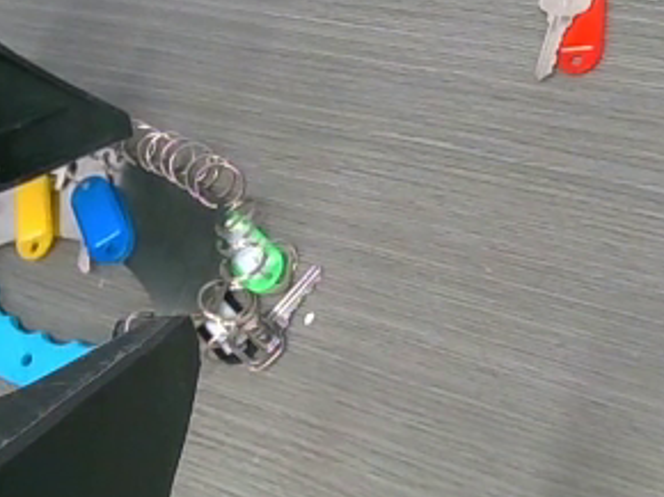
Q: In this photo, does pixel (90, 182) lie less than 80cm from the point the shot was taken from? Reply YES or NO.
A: YES
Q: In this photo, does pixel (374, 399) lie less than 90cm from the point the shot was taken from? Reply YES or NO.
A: YES
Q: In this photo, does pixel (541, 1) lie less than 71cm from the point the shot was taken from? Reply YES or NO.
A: YES
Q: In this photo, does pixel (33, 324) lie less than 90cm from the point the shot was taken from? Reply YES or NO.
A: YES
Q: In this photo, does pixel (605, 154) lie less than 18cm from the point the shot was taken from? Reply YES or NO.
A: NO
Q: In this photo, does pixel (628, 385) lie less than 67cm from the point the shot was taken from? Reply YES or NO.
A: YES
